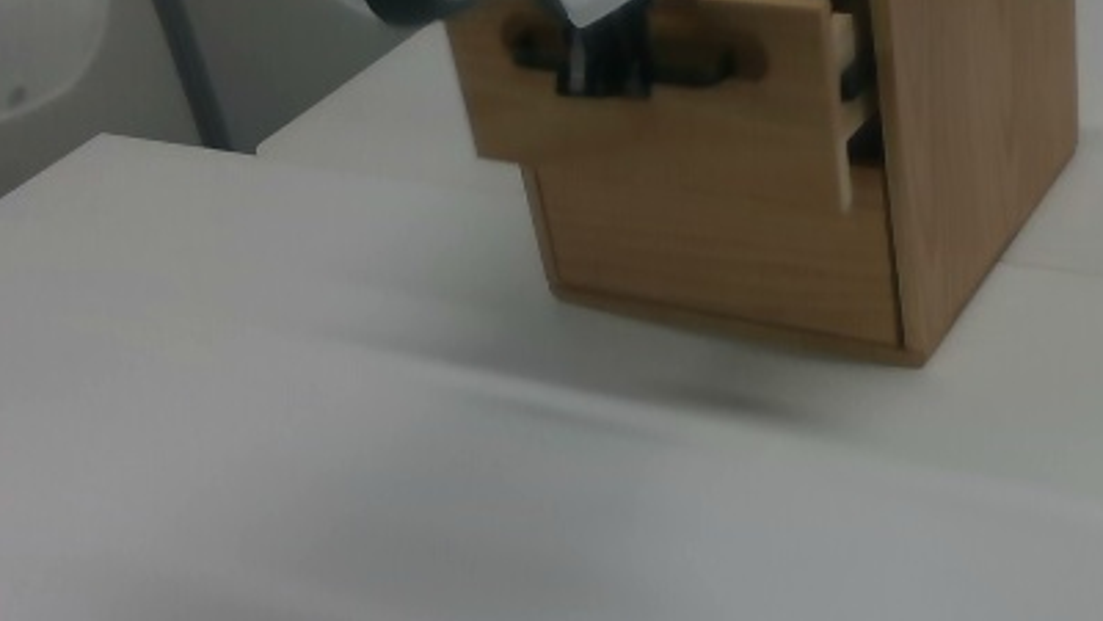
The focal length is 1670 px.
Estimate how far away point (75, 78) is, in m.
0.647
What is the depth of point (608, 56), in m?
1.031
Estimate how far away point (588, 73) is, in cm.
99.1
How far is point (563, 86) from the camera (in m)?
0.989
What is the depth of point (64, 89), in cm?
64.6
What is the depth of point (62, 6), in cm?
61.7
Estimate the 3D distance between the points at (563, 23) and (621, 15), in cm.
4.0
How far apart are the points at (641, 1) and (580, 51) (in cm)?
6.8
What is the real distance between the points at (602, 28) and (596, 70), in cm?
2.5
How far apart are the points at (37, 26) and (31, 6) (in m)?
0.008
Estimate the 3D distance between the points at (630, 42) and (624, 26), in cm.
1.9
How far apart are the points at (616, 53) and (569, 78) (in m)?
0.048
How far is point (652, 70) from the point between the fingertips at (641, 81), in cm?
1.0
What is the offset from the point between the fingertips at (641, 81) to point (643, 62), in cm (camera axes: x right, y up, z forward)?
0.3, 1.1, -1.0
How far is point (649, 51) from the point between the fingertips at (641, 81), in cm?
2.8
